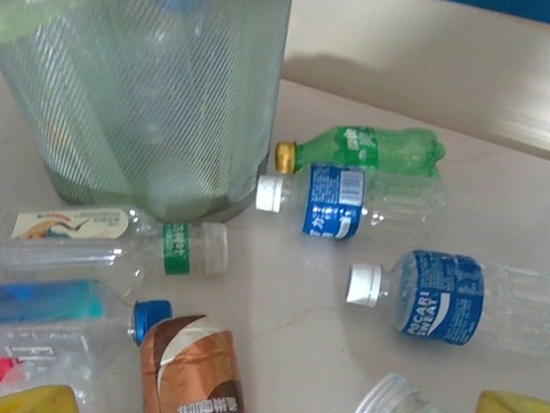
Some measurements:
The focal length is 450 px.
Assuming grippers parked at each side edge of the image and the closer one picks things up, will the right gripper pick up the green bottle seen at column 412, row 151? yes
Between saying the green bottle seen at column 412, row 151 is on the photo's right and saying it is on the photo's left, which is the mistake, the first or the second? the second
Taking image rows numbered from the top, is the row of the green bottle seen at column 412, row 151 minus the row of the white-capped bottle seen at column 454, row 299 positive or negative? negative
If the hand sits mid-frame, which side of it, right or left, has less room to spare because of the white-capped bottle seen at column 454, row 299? right
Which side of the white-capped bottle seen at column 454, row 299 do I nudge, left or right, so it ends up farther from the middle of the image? left
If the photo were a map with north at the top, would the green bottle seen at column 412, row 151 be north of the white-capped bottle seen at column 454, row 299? yes
